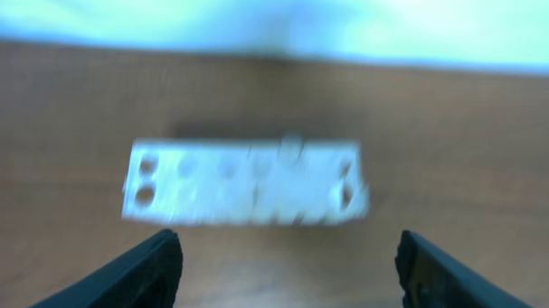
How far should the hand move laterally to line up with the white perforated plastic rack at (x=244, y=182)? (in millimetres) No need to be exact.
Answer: left by 36
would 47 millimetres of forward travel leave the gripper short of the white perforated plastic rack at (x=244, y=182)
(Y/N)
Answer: Y
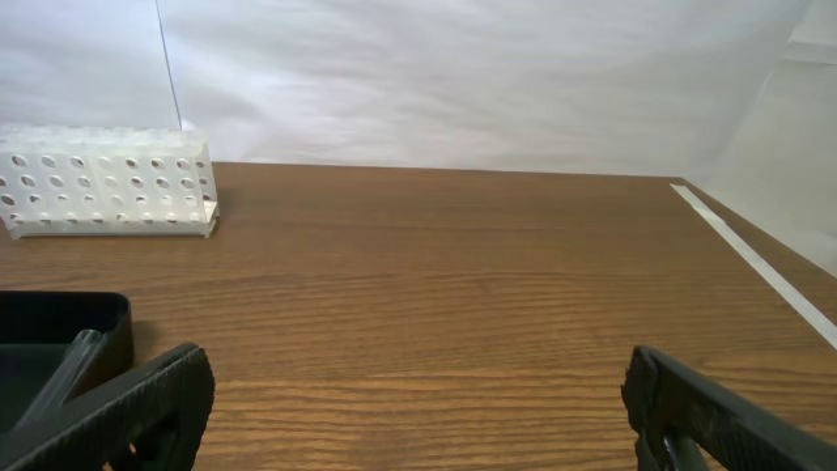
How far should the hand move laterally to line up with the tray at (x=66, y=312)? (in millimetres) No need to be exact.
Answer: left by 251
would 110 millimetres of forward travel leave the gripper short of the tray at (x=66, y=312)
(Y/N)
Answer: Y
